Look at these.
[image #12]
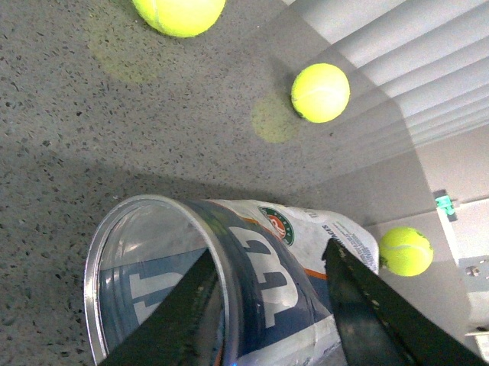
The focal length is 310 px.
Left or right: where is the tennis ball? right
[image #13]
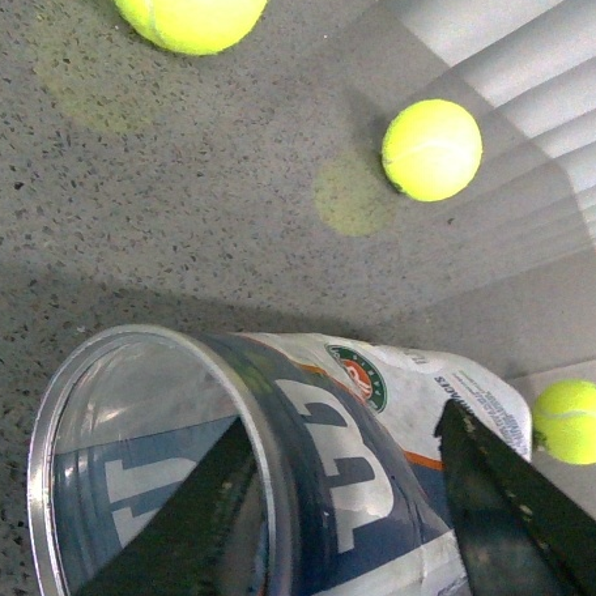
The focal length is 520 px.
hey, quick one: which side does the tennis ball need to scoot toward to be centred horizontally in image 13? left
